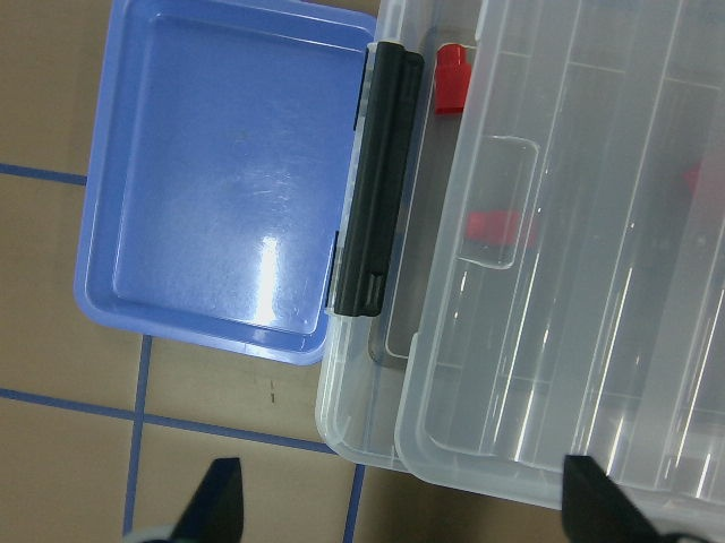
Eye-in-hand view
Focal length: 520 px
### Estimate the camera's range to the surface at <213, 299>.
53.6 cm

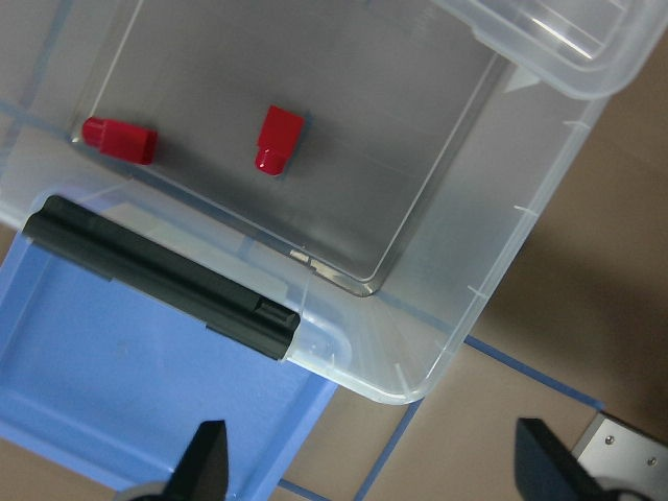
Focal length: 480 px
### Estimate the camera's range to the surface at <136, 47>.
43.5 cm

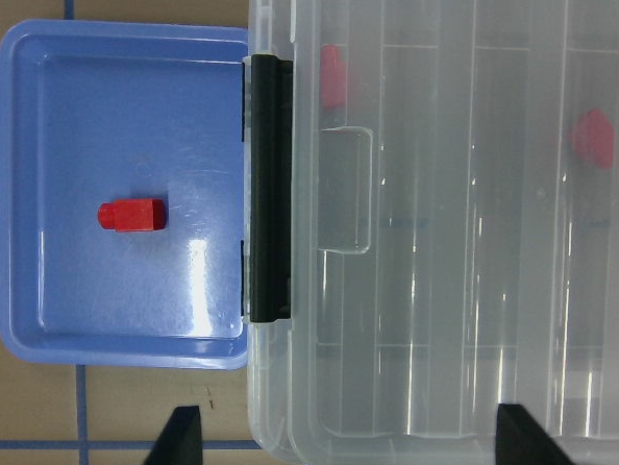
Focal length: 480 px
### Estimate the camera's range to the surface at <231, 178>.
49.8 cm

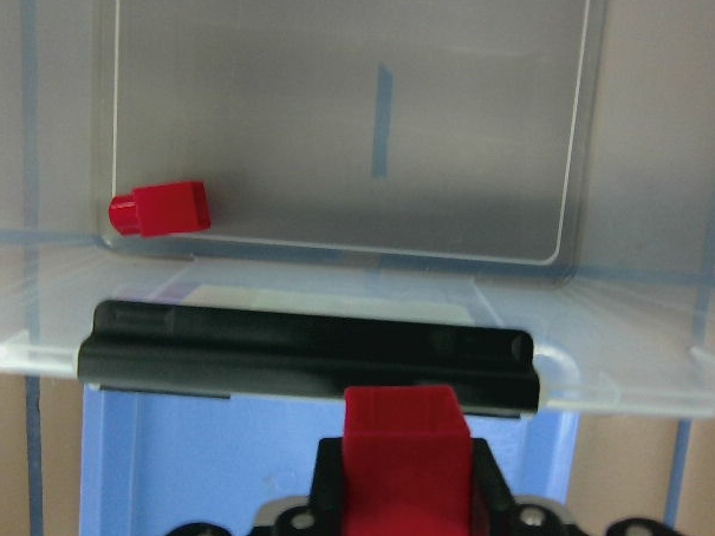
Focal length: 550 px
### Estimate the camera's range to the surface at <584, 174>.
37.1 cm

